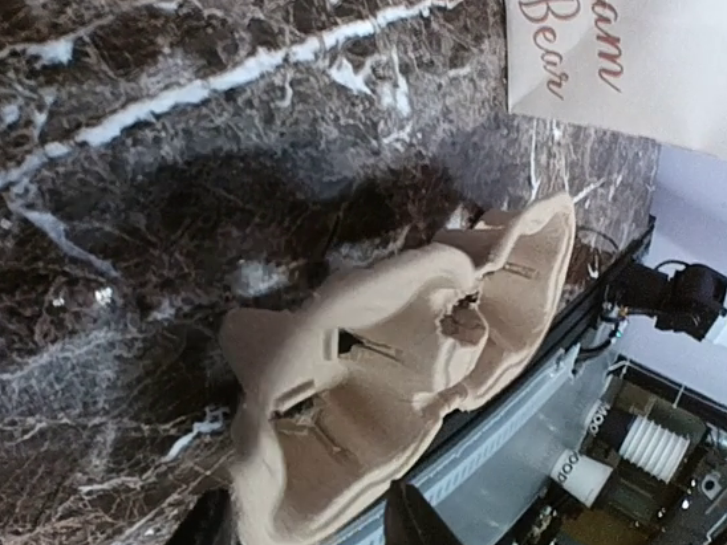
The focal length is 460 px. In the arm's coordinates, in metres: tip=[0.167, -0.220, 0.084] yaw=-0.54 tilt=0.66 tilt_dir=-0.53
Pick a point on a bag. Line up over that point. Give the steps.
Bag: pixel (621, 33)
Spot straight below the gripper: (257, 455)
Error right in the picture ≈ 0.181 m
Error up in the picture ≈ 0.119 m
Picture right, in the arm's axes = (cos(yaw), sin(yaw)) = (cos(-0.54), sin(-0.54)) = (0.858, -0.514)
Picture up, in the arm's axes = (-sin(yaw), cos(yaw)) = (0.514, 0.858)
Move = error right × picture right + error up × picture up = 0.181 × (0.858, -0.514) + 0.119 × (0.514, 0.858) = (0.216, 0.009) m
New position = tip + move = (0.167, -0.220) + (0.216, 0.009) = (0.383, -0.211) m
Distance to move = √(0.216² + 0.009²) = 0.216 m
Lined up before the move (within 0.02 m)? 0.216 ≥ 0.02, so no
